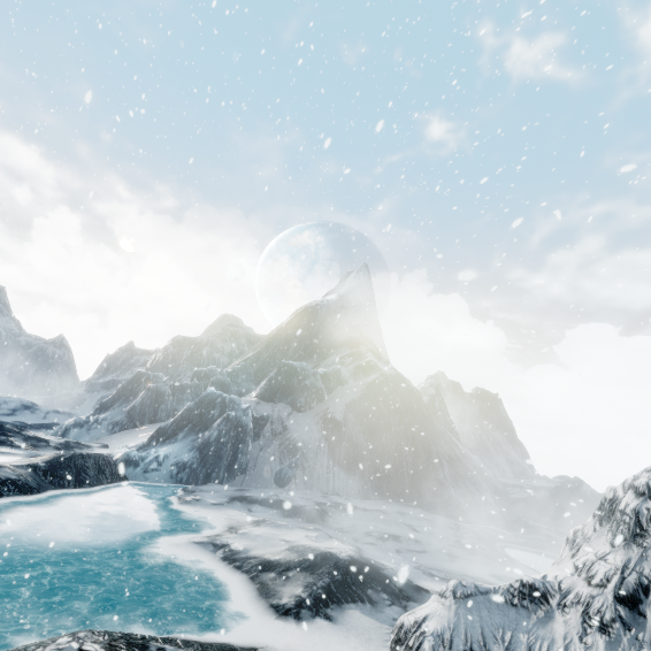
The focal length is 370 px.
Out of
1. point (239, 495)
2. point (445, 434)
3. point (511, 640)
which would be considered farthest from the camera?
point (445, 434)

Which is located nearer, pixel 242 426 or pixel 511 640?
pixel 511 640

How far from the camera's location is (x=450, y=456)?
29.8 m

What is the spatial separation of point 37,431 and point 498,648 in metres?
41.7

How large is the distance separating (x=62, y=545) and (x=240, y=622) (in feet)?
20.1

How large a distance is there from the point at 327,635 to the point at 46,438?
2513 cm

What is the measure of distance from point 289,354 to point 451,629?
142 ft

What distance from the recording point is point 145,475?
20.0m

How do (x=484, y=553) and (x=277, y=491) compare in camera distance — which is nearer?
(x=484, y=553)

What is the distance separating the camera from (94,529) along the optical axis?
38.1ft

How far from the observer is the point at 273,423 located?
28.8 metres

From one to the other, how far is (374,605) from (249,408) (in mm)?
20361

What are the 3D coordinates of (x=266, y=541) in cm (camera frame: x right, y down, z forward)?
(-189, 686, 1151)

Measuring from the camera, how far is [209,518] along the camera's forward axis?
1446 cm

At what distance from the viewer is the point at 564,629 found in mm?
6620

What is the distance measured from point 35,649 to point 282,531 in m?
9.49

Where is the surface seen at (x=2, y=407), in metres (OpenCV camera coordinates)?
(-41.64, 10.90, 46.12)

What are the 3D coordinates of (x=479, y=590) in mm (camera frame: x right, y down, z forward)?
(3096, 5426, 7544)

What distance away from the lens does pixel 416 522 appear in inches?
758

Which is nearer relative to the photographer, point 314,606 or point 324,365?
point 314,606

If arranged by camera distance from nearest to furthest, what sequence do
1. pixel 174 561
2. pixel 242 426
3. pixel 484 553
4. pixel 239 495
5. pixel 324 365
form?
pixel 174 561 < pixel 484 553 < pixel 239 495 < pixel 242 426 < pixel 324 365

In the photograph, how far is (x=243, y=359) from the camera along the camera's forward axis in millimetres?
50532

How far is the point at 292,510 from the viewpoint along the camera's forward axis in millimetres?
16620
